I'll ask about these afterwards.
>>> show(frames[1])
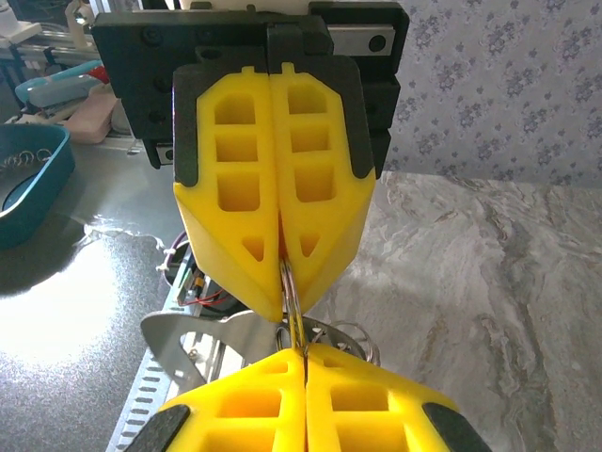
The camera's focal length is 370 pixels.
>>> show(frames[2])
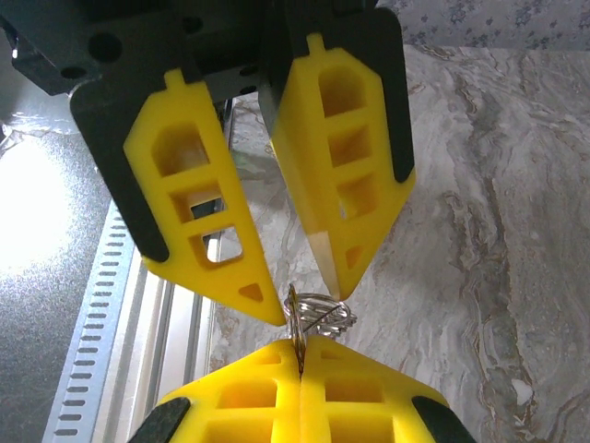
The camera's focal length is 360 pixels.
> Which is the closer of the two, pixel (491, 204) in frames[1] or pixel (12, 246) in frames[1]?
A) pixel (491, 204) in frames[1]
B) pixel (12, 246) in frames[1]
B) pixel (12, 246) in frames[1]
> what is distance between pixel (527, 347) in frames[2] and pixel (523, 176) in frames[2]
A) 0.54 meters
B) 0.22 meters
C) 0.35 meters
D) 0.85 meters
B) 0.22 meters
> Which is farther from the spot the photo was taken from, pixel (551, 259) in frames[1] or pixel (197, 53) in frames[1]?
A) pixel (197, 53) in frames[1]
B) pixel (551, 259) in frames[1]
B) pixel (551, 259) in frames[1]
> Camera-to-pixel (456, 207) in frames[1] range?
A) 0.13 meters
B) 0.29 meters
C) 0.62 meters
C) 0.62 meters
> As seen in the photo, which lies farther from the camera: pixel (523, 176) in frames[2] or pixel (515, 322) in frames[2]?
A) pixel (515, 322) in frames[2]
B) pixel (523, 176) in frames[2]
B) pixel (523, 176) in frames[2]
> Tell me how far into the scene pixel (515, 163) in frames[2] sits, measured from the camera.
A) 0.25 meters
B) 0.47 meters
B) 0.47 meters
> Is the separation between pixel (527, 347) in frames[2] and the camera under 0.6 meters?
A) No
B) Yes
B) Yes
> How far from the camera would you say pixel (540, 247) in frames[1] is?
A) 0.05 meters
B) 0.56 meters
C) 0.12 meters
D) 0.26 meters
B) 0.56 meters
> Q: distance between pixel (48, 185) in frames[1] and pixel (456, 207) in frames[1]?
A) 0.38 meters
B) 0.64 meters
B) 0.64 meters
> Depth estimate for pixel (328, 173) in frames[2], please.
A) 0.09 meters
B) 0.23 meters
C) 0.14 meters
A) 0.09 meters
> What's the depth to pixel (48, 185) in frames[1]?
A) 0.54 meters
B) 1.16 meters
A) 0.54 meters
